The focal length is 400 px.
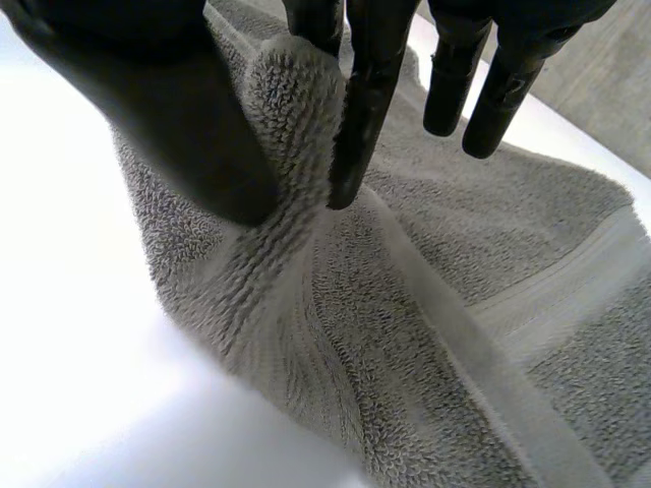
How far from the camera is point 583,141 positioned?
531mm

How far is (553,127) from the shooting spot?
1.728ft

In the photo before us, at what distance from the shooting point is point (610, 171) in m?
0.488

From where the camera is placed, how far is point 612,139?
54.2 cm

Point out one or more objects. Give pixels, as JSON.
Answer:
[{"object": "towel", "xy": [407, 305]}]

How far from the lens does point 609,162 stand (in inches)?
20.13

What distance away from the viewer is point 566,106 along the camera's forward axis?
1.907 ft

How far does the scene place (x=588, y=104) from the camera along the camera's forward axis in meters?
0.558
